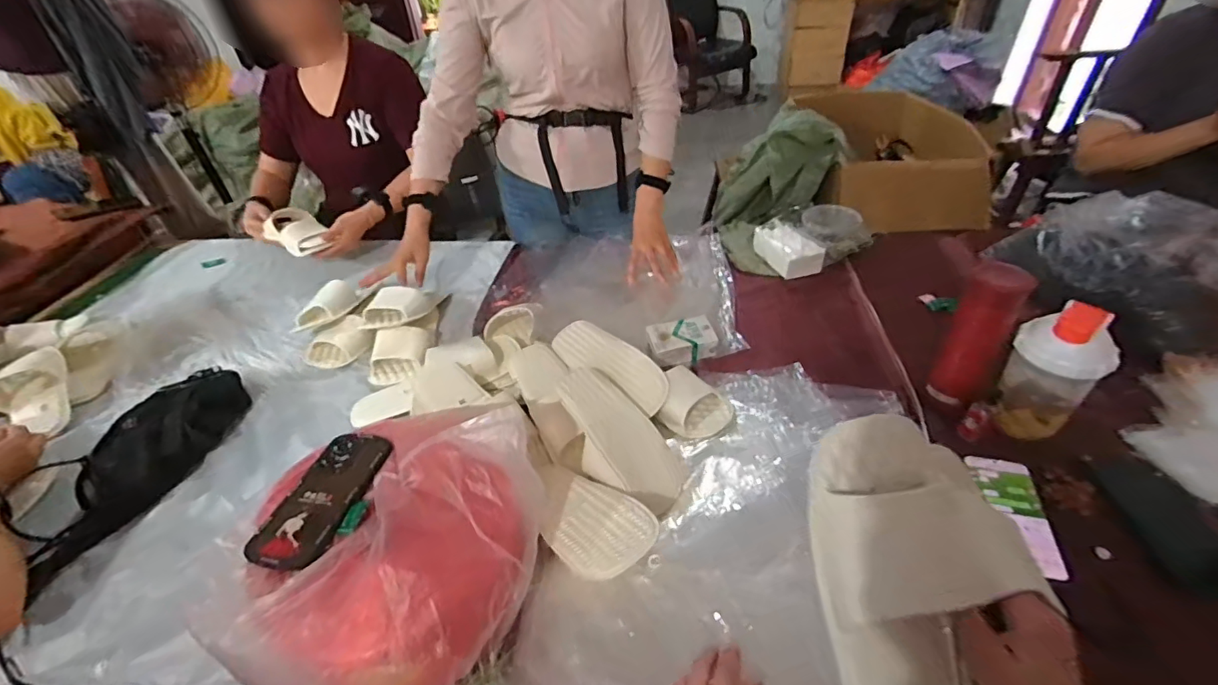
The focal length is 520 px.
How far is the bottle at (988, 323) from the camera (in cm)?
69.7
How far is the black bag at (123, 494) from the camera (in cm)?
74.3
